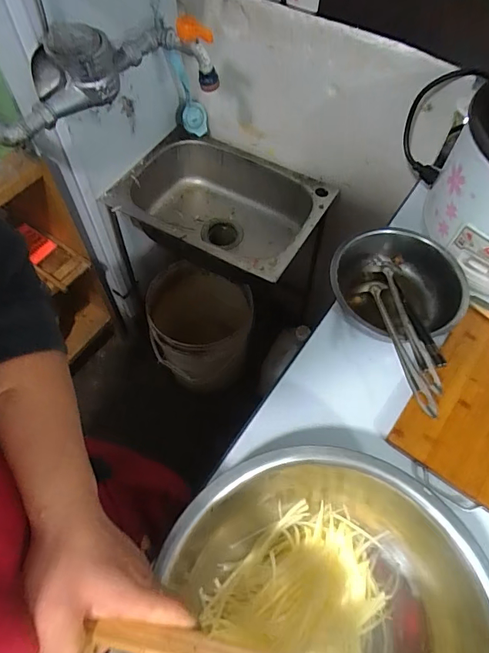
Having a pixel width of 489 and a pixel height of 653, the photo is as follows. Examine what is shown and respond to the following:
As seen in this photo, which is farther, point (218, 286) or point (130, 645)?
point (218, 286)

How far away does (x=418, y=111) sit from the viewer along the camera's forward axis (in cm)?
84.2

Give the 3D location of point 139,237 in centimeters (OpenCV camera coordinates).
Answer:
(-26.1, -22.0, 108.8)

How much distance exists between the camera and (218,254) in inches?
36.10

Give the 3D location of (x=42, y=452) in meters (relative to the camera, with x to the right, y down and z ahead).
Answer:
(-0.154, 0.095, 0.334)

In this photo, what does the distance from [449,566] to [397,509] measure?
0.250ft

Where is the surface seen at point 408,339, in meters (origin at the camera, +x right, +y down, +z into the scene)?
(0.237, 0.019, 0.634)

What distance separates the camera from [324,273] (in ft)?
4.288

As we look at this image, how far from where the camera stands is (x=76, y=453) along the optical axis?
35.3 cm

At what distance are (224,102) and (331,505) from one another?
2.837 feet

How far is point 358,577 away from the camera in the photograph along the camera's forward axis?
507 mm

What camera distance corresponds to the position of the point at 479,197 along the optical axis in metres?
0.635

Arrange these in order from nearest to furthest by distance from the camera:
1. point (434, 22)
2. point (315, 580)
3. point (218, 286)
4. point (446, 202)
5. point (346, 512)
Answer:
1. point (315, 580)
2. point (346, 512)
3. point (446, 202)
4. point (434, 22)
5. point (218, 286)

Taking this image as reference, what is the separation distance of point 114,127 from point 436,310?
0.740 meters

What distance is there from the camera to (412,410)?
0.625 m

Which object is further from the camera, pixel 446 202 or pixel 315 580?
pixel 446 202

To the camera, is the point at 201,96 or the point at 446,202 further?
the point at 201,96

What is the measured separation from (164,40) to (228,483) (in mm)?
685

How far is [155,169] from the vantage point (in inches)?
41.47

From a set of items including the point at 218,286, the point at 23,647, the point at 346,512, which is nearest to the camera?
the point at 23,647

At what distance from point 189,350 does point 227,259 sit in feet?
1.150

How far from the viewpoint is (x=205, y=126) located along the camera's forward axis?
3.547ft

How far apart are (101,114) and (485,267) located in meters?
0.763
